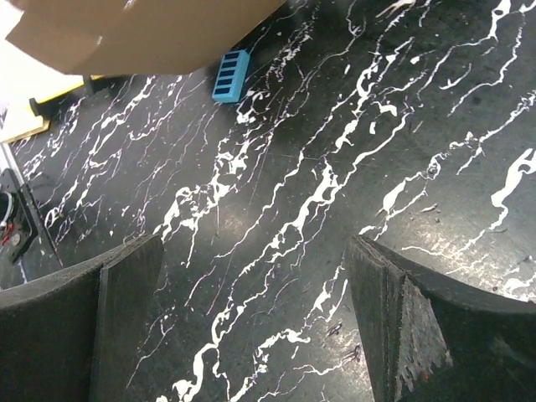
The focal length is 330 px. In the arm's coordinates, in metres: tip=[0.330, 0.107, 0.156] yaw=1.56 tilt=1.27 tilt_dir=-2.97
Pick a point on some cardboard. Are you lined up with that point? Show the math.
Cardboard: at (153, 48)
Where the gripper would land if lowered vertically: (340, 275)
Gap right in the image ≈ -0.110 m
Gap up in the image ≈ 0.182 m
Image right, in the arm's axes = (cos(yaw), sin(yaw)) = (cos(1.56), sin(1.56)) = (0.011, 1.000)
Image up, in the arm's axes = (-sin(yaw), cos(yaw)) = (-1.000, 0.011)
Move = gap right × image right + gap up × image up = -0.110 × (0.011, 1.000) + 0.182 × (-1.000, 0.011) = (-0.183, -0.108) m
Target = tip + move = (0.330, 0.107) + (-0.183, -0.108) = (0.147, -0.001) m
Distance to move = √((-0.183)² + (-0.108)²) = 0.212 m
Lined up (within 0.02 m)? 0.212 ≥ 0.02, so no
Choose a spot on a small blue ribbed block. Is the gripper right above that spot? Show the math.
Small blue ribbed block: at (233, 67)
Where the gripper would land if lowered vertically: (340, 275)
Gap right in the image ≈ -0.096 m
Gap up in the image ≈ 0.231 m
Image right, in the arm's axes = (cos(yaw), sin(yaw)) = (cos(1.56), sin(1.56)) = (0.011, 1.000)
Image up, in the arm's axes = (-sin(yaw), cos(yaw)) = (-1.000, 0.011)
Move = gap right × image right + gap up × image up = -0.096 × (0.011, 1.000) + 0.231 × (-1.000, 0.011) = (-0.232, -0.093) m
Target = tip + move = (0.330, 0.107) + (-0.232, -0.093) = (0.098, 0.014) m
Distance to move = √((-0.232)² + (-0.093)²) = 0.250 m
Lined up (within 0.02 m)? 0.250 ≥ 0.02, so no
